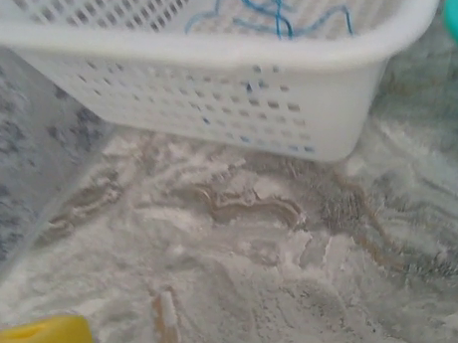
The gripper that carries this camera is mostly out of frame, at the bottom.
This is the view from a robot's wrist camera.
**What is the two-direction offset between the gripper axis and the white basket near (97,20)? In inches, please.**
Just 5.6 inches to the left and 2.5 inches up.

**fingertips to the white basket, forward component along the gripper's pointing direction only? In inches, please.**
9.8 inches ahead.

